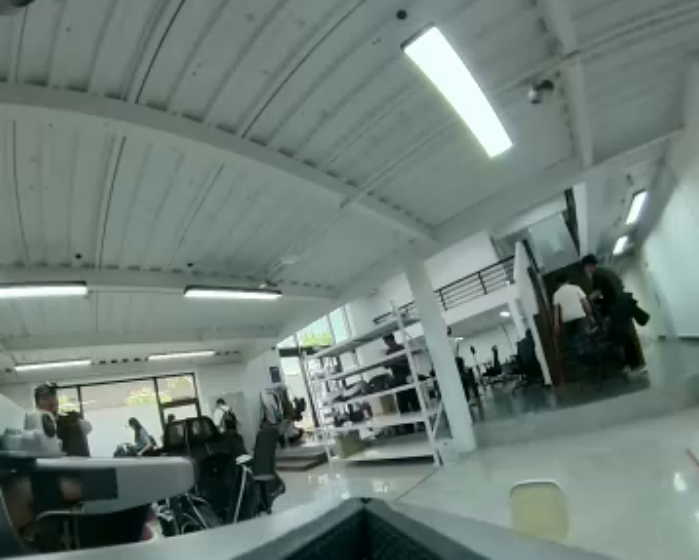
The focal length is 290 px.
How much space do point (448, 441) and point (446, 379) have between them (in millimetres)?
787

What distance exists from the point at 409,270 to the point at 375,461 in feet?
9.08

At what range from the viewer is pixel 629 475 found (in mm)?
1137

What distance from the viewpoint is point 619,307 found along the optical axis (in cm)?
263.7

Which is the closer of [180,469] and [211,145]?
[180,469]

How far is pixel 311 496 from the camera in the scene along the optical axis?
106.74 inches

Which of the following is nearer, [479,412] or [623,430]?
[623,430]

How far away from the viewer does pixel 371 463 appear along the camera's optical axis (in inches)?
140.72

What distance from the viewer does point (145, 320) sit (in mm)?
3803

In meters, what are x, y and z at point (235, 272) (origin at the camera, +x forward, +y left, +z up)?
(3.542, 1.385, 0.130)

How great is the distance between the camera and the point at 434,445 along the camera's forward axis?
2.81 m

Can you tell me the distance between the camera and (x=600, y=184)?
9.549 ft

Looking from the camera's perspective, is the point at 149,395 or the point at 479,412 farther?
the point at 149,395

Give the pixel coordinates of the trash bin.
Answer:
(537, 510)

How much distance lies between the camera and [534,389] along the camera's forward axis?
13.859 feet

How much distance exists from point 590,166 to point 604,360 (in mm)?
2210

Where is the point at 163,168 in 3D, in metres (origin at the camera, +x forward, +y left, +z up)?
(1.967, 1.315, 0.850)

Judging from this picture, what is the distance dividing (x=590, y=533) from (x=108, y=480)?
184.6cm
